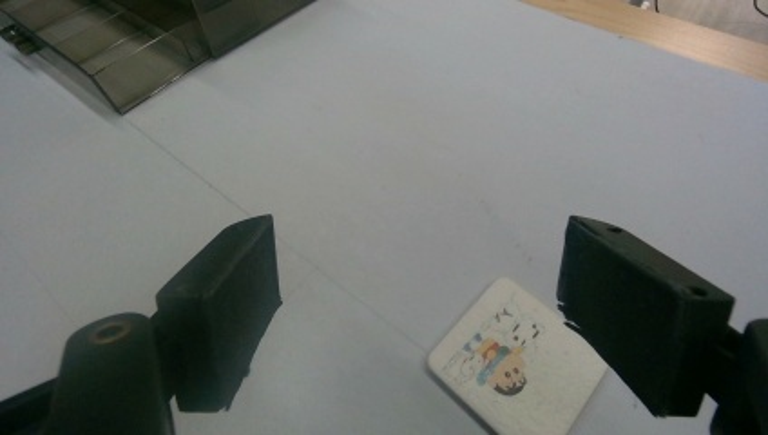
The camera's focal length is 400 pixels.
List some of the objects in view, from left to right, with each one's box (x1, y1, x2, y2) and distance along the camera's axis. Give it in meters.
transparent gray plastic organizer: [0, 0, 313, 114], 0.304 m
white square coaster: [429, 279, 607, 435], 0.166 m

